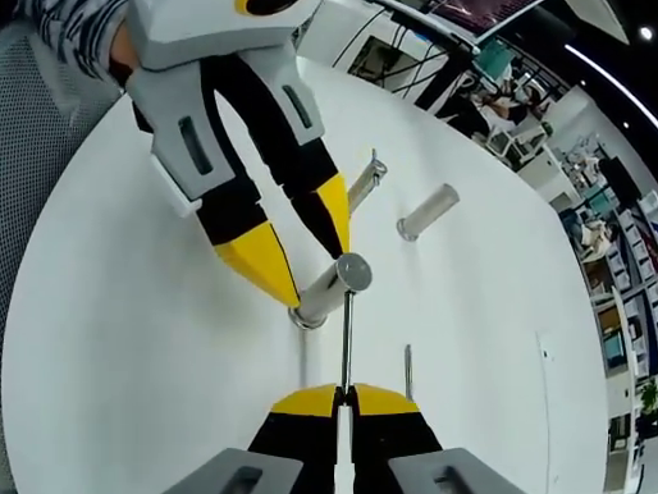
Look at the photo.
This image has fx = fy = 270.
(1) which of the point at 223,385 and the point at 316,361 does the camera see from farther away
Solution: the point at 316,361
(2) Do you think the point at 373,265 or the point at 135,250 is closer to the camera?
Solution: the point at 135,250
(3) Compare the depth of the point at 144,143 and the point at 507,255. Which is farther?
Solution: the point at 507,255
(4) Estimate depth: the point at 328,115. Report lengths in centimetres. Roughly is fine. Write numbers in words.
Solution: thirty-one centimetres
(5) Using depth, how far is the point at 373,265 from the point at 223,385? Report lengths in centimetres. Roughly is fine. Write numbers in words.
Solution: fifteen centimetres
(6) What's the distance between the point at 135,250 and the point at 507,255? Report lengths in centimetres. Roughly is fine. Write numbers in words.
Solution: forty-five centimetres
